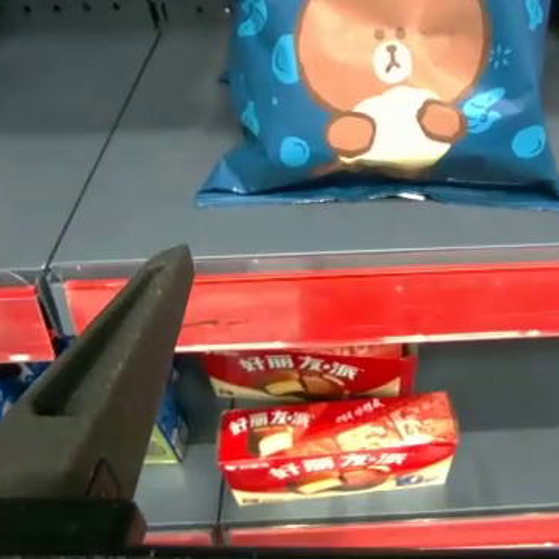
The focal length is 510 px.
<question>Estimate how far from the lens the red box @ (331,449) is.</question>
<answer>49.3 cm</answer>
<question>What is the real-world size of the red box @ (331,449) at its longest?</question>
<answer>23.3 cm</answer>
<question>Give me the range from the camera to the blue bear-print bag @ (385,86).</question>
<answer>23.3 cm</answer>
